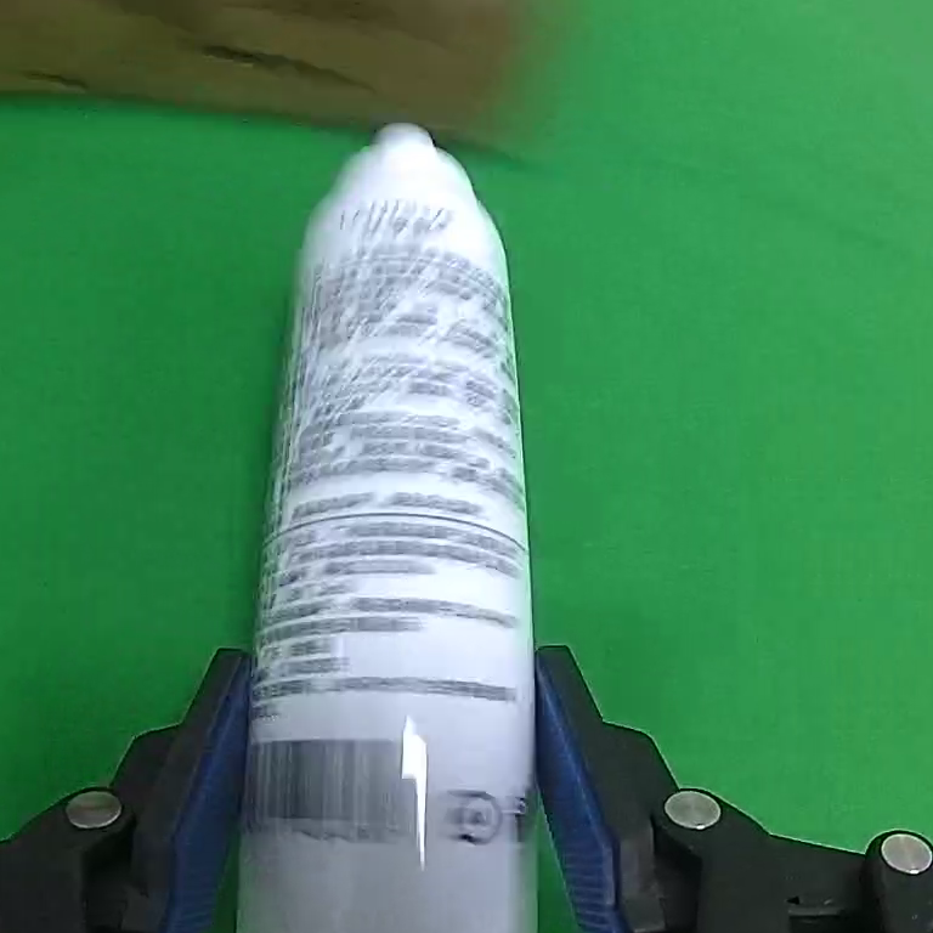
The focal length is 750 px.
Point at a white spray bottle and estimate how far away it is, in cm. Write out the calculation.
Position in the image: (396, 503)
Edge pixels: (261, 562), (529, 562)
Size in pixels = 529 - 261 = 268 px
Actual size ~ 4.3 cm
Depth = focal length * actual size / size in pixels = 750 * 4.3 / 268 = 12.0 cm
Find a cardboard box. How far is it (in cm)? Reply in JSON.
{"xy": [269, 5], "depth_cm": 18.8}
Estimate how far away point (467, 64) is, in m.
0.20
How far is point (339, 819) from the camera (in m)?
0.09
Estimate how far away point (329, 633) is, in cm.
10.5
